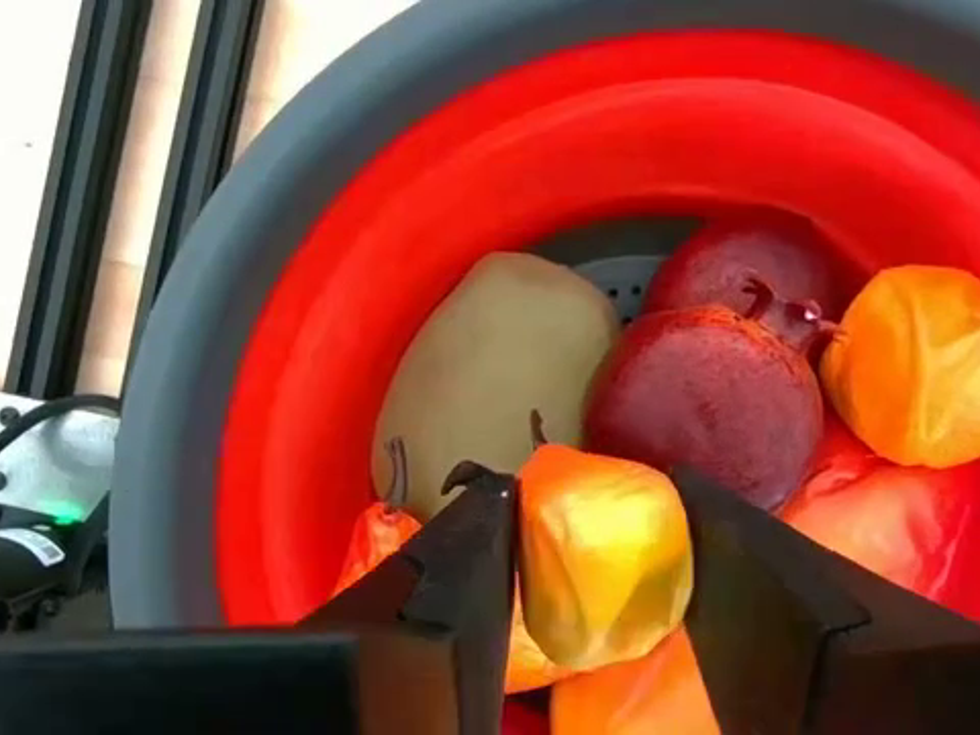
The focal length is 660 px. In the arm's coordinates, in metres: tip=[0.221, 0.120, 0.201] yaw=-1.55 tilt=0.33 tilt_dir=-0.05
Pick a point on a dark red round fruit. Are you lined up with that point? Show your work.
Dark red round fruit: at (707, 397)
Where the gripper would land: (588, 489)
Gap right in the image ≈ 0.020 m
Gap up in the image ≈ 0.016 m
Image right, in the arm's axes = (cos(yaw), sin(yaw)) = (cos(-1.55), sin(-1.55)) = (0.021, -1.000)
Image up, in the arm's axes = (-sin(yaw), cos(yaw)) = (1.000, 0.021)
Move = gap right × image right + gap up × image up = 0.020 × (0.021, -1.000) + 0.016 × (1.000, 0.021) = (0.016, -0.020) m
New position = tip + move = (0.221, 0.120) + (0.016, -0.020) = (0.237, 0.100) m
Length of the move = √(0.016² + (-0.020)²) = 0.026 m
Lined up (within 0.02 m)? 0.026 ≥ 0.02, so no
